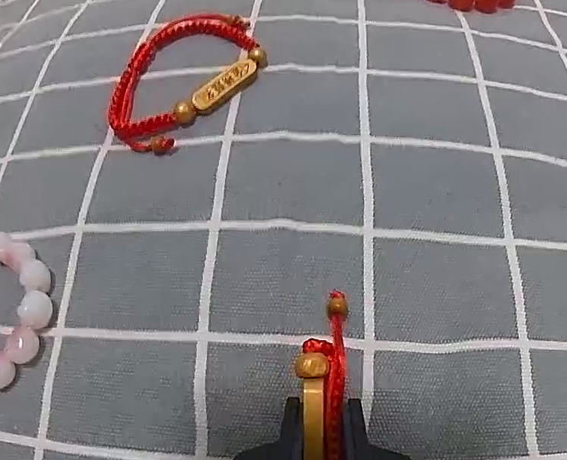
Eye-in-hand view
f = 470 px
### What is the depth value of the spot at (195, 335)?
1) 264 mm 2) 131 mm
2)

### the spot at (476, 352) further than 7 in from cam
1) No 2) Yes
1)

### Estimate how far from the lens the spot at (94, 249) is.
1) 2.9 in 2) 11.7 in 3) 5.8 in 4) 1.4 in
3)

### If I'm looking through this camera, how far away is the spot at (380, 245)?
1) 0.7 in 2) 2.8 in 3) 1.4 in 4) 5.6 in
4)

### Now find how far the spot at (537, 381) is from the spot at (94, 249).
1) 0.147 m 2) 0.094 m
1)

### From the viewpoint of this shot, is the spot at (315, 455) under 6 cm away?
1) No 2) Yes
1)

